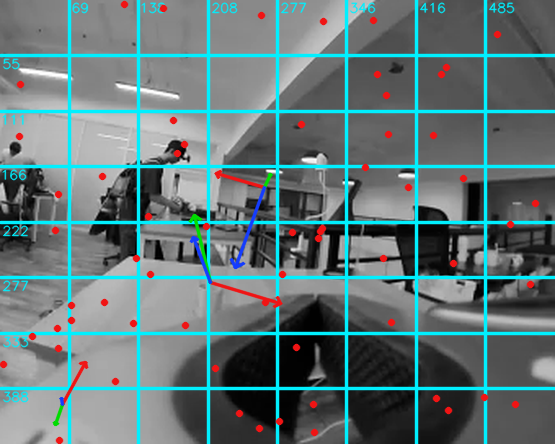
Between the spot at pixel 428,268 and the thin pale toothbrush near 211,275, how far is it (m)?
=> 1.29
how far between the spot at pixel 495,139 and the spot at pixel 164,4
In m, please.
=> 6.69
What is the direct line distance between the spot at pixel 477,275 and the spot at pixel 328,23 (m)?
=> 2.01
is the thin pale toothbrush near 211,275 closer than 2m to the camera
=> Yes
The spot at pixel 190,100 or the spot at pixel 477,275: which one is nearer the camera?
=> spot at pixel 477,275
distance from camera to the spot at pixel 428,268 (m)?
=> 1.43
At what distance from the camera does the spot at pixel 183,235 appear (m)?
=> 1.99
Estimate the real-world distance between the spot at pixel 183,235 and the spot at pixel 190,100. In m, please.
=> 4.21
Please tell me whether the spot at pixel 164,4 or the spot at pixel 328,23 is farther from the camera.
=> spot at pixel 164,4
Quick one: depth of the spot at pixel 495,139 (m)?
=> 3.95
